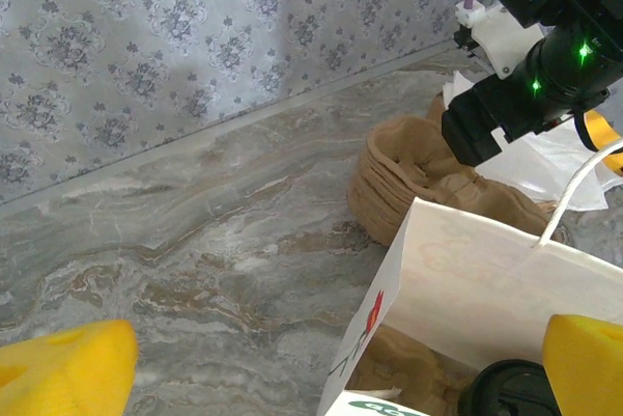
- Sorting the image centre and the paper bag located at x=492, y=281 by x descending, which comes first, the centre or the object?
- the object
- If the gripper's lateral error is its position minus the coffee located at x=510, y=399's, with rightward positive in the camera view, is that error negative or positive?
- negative
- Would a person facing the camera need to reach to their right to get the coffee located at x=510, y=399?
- no
